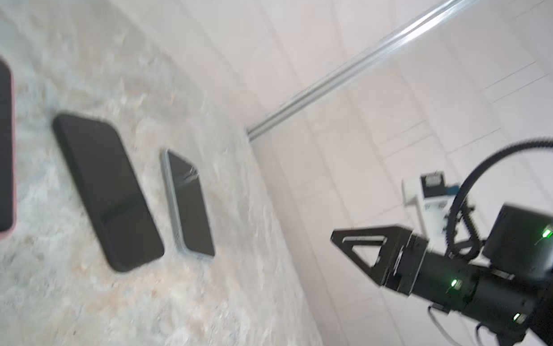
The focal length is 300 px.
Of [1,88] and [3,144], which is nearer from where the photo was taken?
[3,144]

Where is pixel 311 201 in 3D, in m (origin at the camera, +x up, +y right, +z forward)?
(-0.082, 0.095, 0.879)

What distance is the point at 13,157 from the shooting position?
0.205 metres

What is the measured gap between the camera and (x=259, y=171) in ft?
2.873

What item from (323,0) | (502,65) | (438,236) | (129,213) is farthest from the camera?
(502,65)

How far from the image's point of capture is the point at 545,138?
733 millimetres

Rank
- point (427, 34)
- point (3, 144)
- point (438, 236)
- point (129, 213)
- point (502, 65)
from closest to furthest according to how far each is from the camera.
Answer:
point (3, 144) → point (129, 213) → point (438, 236) → point (502, 65) → point (427, 34)

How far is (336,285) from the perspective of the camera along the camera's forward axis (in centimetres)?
78.7

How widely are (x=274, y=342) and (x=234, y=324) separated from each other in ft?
0.390

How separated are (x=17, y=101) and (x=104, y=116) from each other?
0.101 meters

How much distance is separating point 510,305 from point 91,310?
40.3 cm

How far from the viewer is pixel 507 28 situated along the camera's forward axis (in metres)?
0.821

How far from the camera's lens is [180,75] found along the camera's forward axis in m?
0.647

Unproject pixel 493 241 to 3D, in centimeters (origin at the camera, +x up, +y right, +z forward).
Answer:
(-7.0, 22.3, 33.4)

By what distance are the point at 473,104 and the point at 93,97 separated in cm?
81.8

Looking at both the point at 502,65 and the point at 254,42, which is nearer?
the point at 254,42

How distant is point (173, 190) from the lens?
390mm

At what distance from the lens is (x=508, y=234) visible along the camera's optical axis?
0.323 meters

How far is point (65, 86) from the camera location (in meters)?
0.310

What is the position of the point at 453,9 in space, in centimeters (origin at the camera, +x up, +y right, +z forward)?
(36.6, 43.1, 86.5)

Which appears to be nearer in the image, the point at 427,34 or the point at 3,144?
the point at 3,144

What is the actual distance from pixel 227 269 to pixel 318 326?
0.446 m

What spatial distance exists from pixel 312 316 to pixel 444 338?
29.4cm
